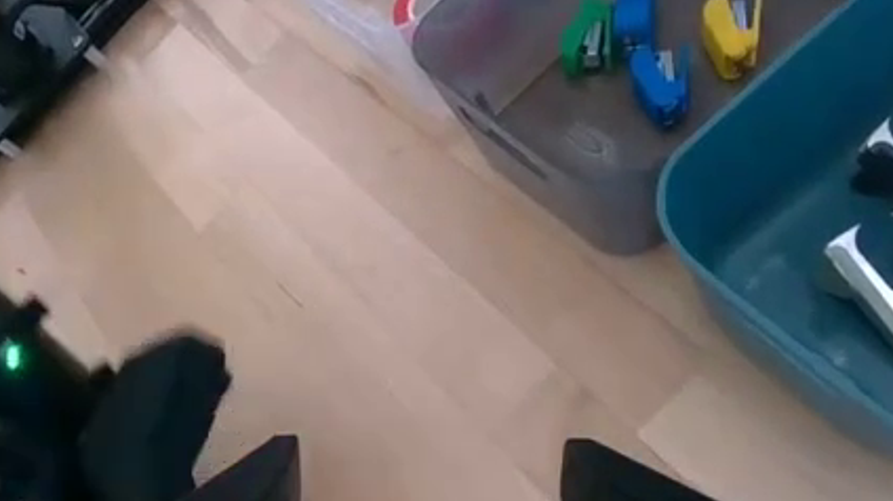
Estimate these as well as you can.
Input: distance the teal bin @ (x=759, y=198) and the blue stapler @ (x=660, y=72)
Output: 0.084 m.
